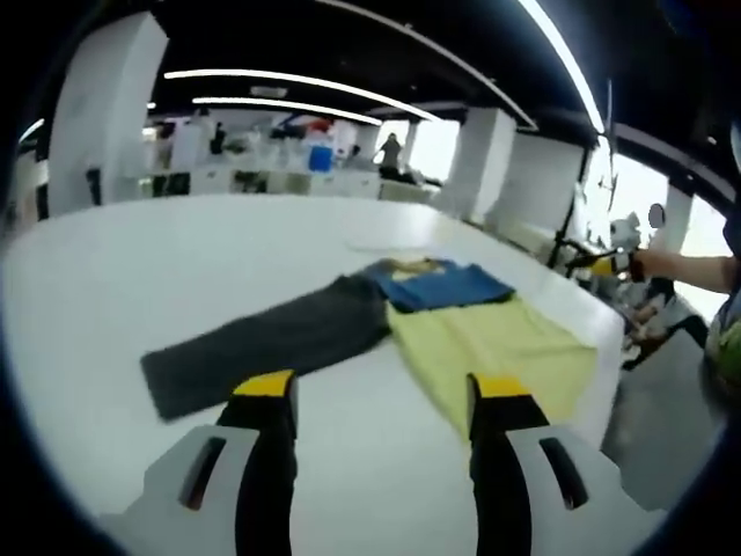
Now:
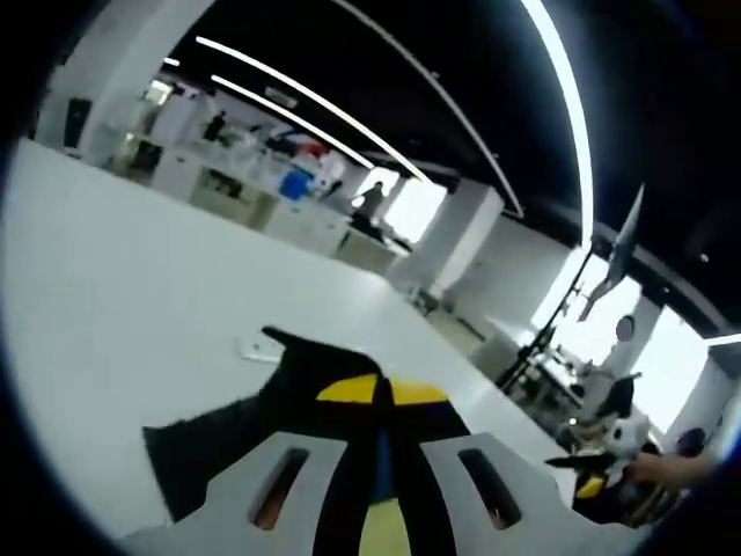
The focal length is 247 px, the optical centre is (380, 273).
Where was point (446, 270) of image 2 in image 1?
[481, 196]
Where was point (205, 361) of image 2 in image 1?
[340, 258]
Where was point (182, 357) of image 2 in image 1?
[324, 259]
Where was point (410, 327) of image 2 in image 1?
[461, 232]
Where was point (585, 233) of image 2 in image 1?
[598, 132]
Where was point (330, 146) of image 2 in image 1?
[333, 117]
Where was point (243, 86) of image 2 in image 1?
[228, 96]
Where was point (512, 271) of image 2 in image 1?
[542, 183]
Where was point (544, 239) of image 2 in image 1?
[563, 145]
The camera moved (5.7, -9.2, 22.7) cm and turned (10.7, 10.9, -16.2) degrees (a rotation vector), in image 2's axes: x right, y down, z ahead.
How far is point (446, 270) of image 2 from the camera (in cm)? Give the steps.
In image 1: (481, 196)
Lens distortion: too large to triangulate
Estimated depth ≈ 427.2 cm
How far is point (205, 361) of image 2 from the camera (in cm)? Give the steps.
In image 1: (340, 258)
Lens distortion: too large to triangulate
Estimated depth ≈ 25.1 cm
